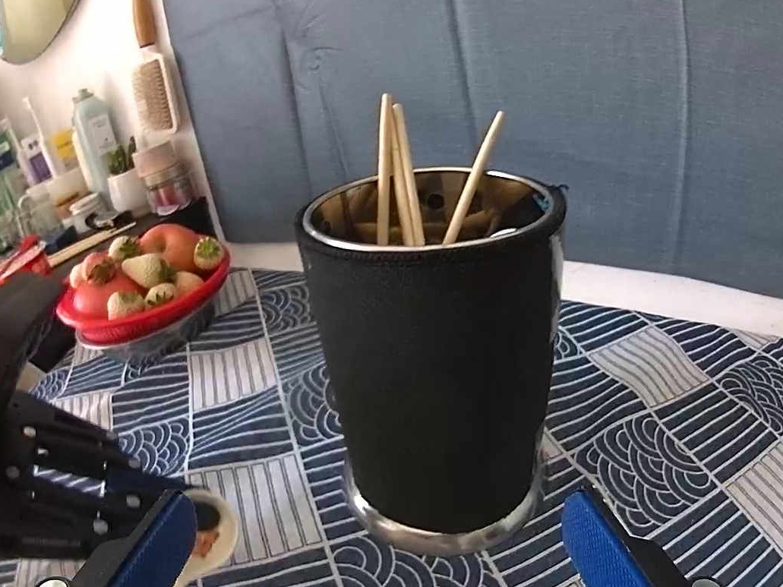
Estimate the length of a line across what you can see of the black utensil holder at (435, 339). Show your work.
Physical span ≈ 9.1 cm
Edge pixels: (328, 371), (552, 359)
Span in the image = √((552 - 328)² + (371 - 359)²) = 224 px
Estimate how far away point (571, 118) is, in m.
0.346
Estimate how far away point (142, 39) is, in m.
0.456
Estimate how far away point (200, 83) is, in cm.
49.2
